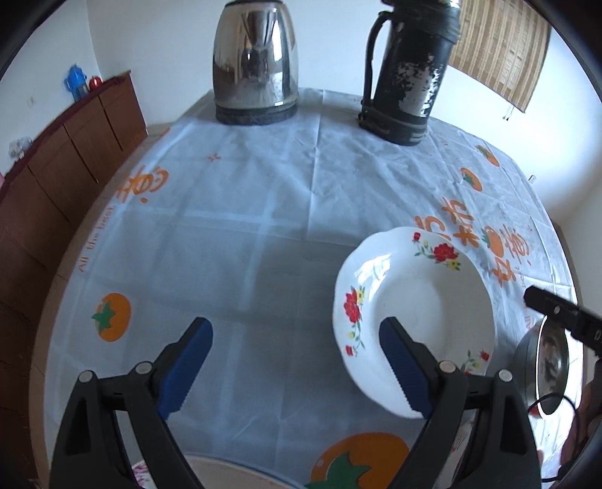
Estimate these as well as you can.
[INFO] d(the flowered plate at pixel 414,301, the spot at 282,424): 167 mm
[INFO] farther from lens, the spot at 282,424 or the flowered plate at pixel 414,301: The flowered plate at pixel 414,301
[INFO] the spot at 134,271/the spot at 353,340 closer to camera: The spot at 353,340
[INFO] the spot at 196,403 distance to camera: 150 mm
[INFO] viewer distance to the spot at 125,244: 218 mm
